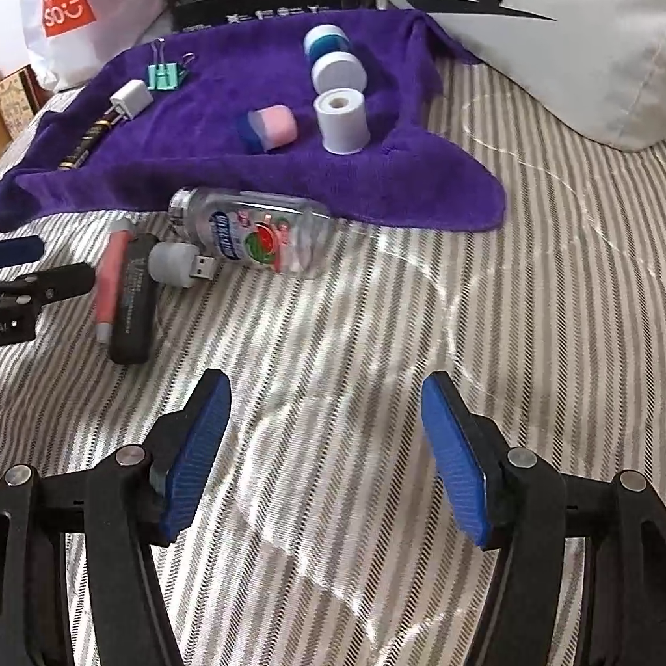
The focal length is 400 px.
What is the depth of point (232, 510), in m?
0.140
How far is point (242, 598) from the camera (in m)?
0.119
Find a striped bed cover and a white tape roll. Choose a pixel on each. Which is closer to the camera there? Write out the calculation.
Striped bed cover: pixel (644, 316), depth: about 15.1 cm
White tape roll: pixel (341, 108), depth: about 22.5 cm
Depths: 15.1 < 22.5
Closer to the camera: striped bed cover
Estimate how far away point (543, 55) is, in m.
0.201
